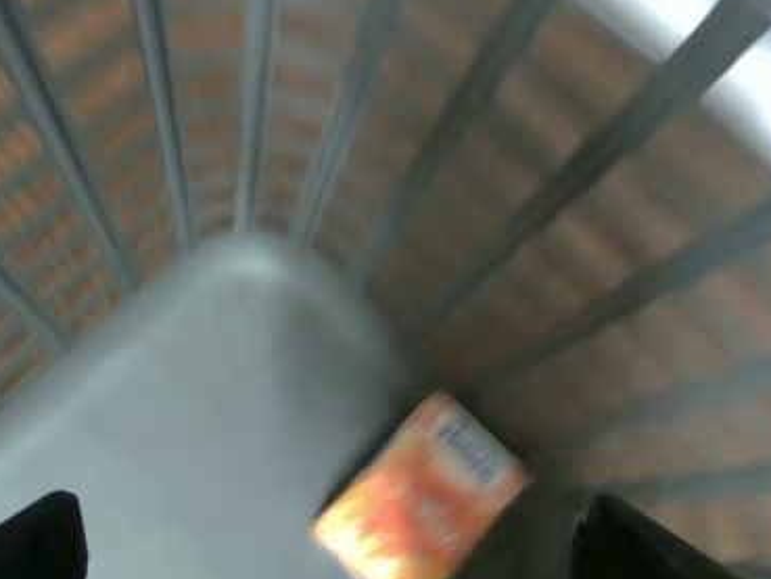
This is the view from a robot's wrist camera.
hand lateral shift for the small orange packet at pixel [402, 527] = right by 29 mm
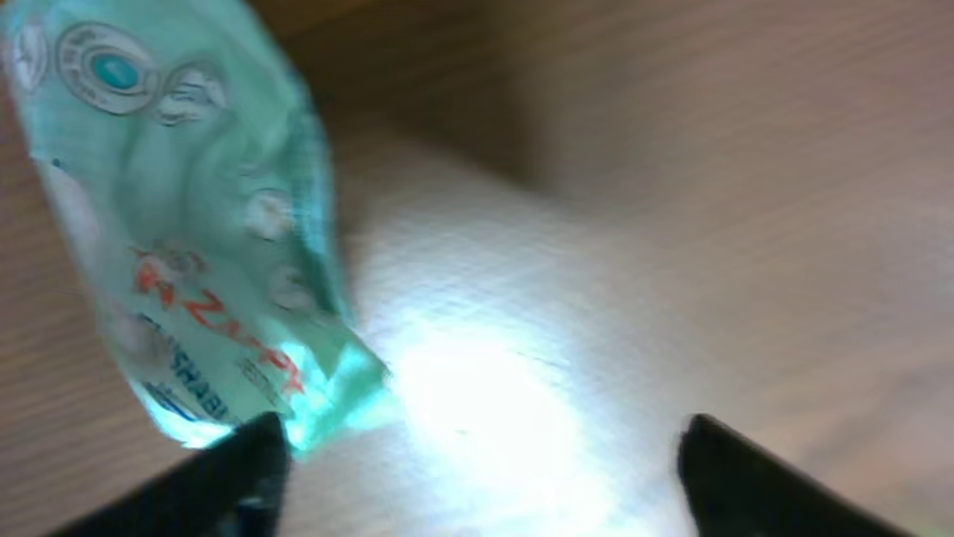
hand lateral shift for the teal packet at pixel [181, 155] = left by 54 mm
